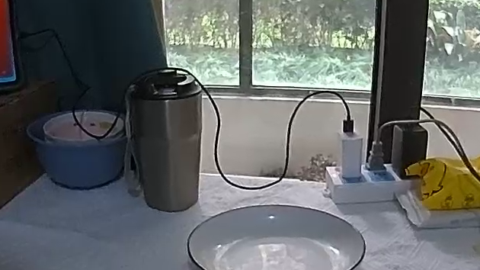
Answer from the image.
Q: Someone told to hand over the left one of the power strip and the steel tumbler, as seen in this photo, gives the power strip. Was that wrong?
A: yes
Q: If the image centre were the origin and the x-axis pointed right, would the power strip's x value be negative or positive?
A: positive
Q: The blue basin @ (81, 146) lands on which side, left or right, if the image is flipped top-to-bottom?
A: left
